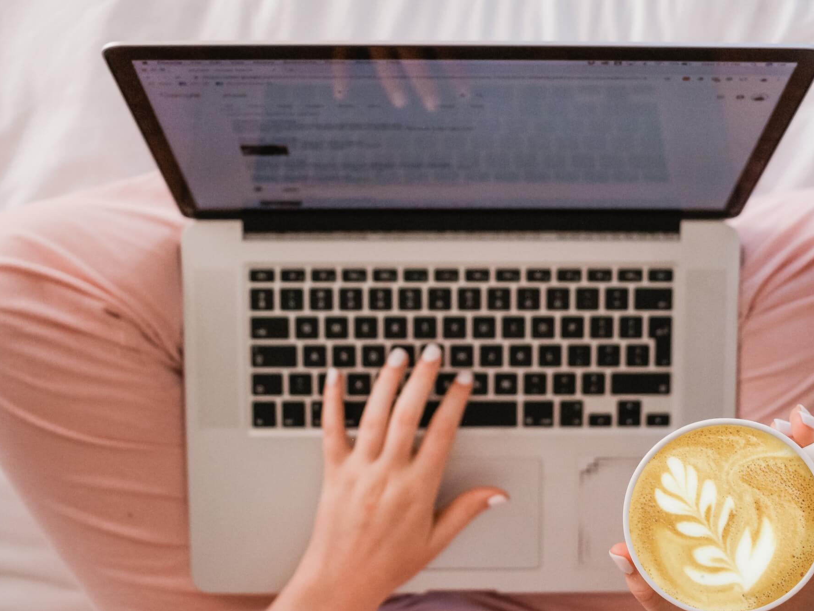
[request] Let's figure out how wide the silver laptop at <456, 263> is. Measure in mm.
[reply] 363 millimetres
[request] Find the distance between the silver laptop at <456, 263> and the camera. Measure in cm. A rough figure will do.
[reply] 54 centimetres
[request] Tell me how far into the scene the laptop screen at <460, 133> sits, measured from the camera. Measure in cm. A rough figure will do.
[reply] 49 centimetres
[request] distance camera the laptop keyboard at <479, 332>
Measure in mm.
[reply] 545 millimetres
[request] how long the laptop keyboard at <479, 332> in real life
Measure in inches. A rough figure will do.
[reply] 11 inches
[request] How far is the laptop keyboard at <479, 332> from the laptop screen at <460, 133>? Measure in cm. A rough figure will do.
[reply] 13 centimetres
